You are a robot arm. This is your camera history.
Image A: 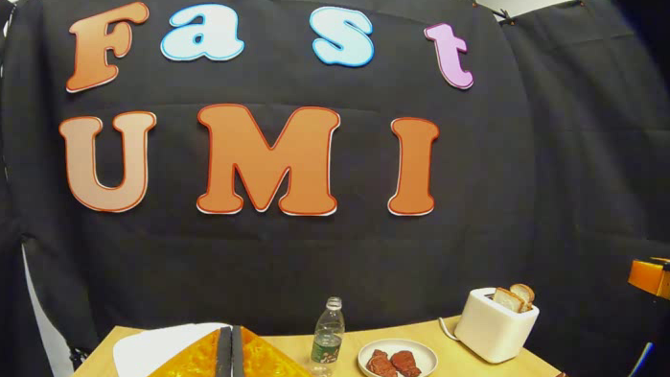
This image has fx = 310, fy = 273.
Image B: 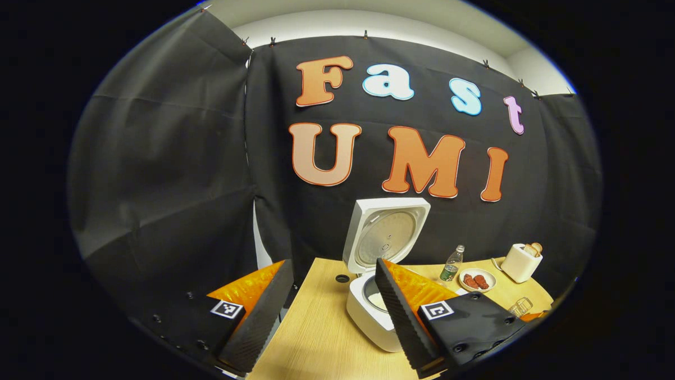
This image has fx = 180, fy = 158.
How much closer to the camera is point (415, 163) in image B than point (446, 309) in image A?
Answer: 23.4 cm
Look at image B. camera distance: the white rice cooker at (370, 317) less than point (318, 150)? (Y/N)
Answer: Y
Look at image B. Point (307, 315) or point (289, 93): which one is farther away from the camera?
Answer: Point (289, 93)
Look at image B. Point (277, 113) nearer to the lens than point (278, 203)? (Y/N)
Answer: Y
